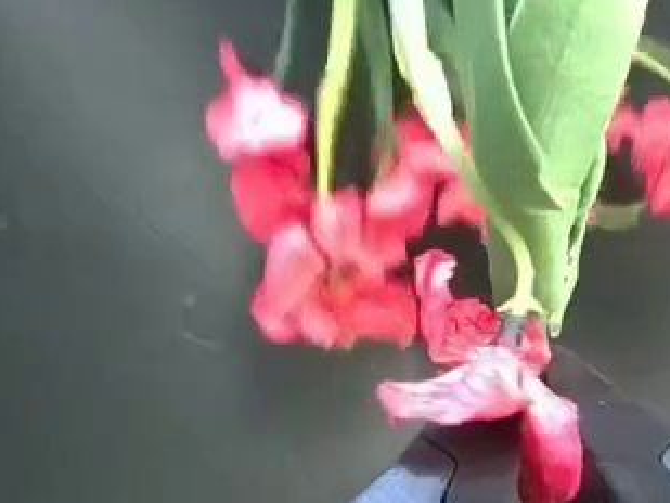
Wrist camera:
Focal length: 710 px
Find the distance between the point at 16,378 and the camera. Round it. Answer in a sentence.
The camera's distance to the point at 16,378 comes out to 21 cm.
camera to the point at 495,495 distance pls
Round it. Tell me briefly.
The depth of the point at 495,495 is 6 cm.
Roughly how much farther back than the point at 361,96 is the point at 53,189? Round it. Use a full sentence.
Relative to the point at 361,96, the point at 53,189 is further back by 4 cm.
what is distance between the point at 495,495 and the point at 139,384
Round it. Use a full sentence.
Taking depth into account, the point at 495,495 and the point at 139,384 are 16 cm apart.
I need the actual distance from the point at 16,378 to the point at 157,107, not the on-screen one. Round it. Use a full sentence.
The direct distance between the point at 16,378 and the point at 157,107 works out to 8 cm.
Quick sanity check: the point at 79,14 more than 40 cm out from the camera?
No.
